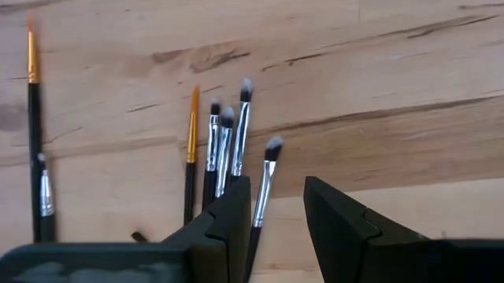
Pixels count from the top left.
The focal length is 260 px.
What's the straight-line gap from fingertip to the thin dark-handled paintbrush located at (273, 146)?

~32 mm

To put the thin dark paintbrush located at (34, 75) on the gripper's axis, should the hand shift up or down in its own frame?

up

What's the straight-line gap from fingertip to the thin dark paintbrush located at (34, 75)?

~147 mm

